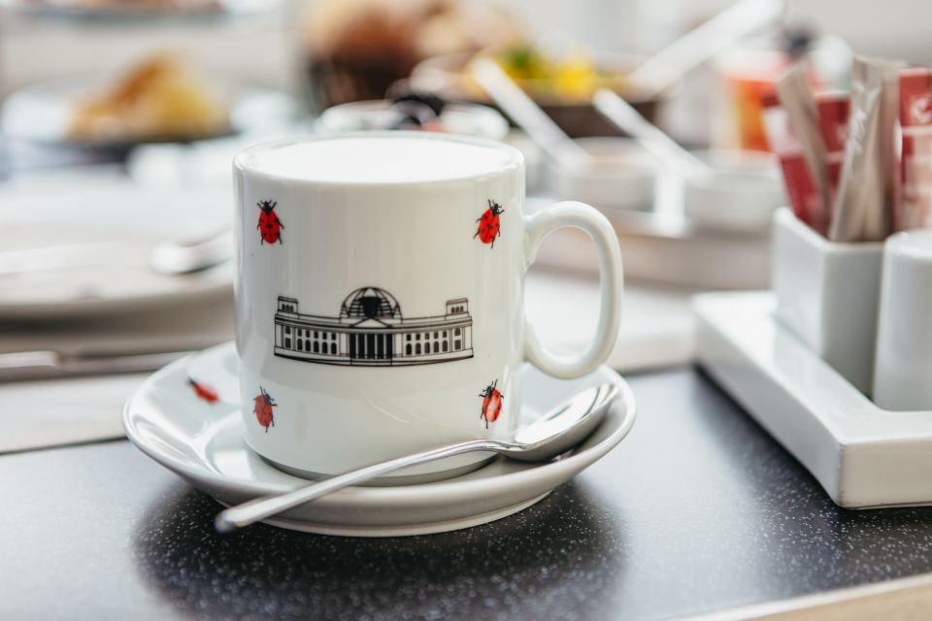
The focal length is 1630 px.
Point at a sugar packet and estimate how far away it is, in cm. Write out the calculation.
Pixel: (869, 155)
Endpoints: (859, 241), (879, 60)
Size in pixels = √((879 − 859)² + (241 − 60)²) = 182 px
Physical size ≈ 6.1 cm
Distance = focal length × physical size ÷ size in pixels = 1630 × 6.1 ÷ 182 = 54.6 cm
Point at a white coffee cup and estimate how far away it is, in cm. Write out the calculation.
Pixel: (391, 298)
Endpoints: (243, 397), (586, 205)
Size in pixels = √((586 − 243)² + (397 − 205)²) = 393 px
Physical size ≈ 11.7 cm
Distance = focal length × physical size ÷ size in pixels = 1630 × 11.7 ÷ 393 = 48.5 cm
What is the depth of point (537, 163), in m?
0.876
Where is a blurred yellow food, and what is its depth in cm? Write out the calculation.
Pixel: (150, 105)
Endpoints: (73, 114), (216, 99)
Size in pixels = √((216 − 73)² + (114 − 99)²) = 144 px
Physical size ≈ 10.6 cm
Distance = focal length × physical size ÷ size in pixels = 1630 × 10.6 ÷ 144 = 120.0 cm
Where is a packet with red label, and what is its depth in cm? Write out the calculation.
Pixel: (793, 166)
Endpoints: (766, 94), (822, 234)
Size in pixels = √((822 − 766)² + (234 − 94)²) = 151 px
Physical size ≈ 5.4 cm
Distance = focal length × physical size ÷ size in pixels = 1630 × 5.4 ÷ 151 = 58.3 cm
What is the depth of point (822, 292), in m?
0.556
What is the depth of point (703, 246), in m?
0.758
